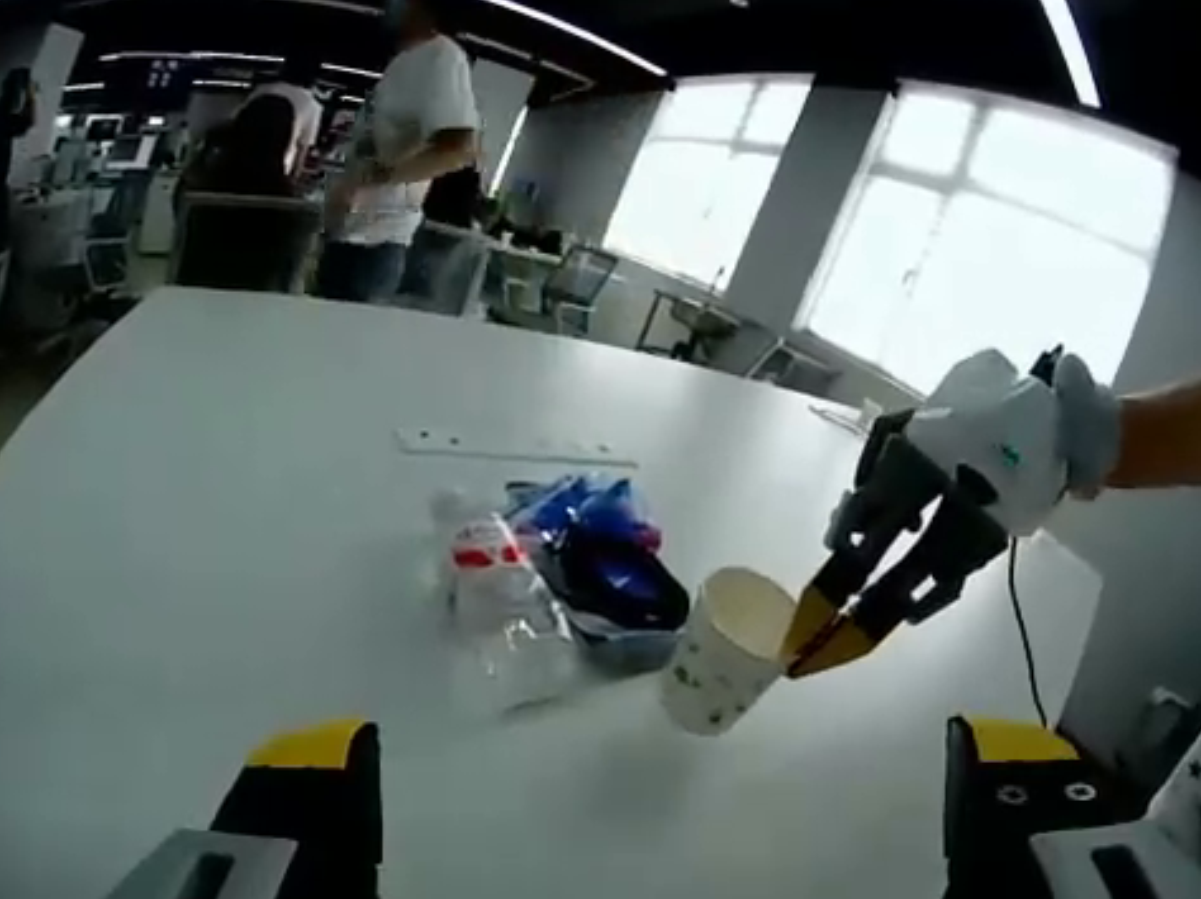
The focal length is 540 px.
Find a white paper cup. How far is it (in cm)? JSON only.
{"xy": [725, 667], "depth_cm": 25.7}
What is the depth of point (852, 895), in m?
0.23
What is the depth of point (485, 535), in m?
0.32
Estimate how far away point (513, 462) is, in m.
0.55
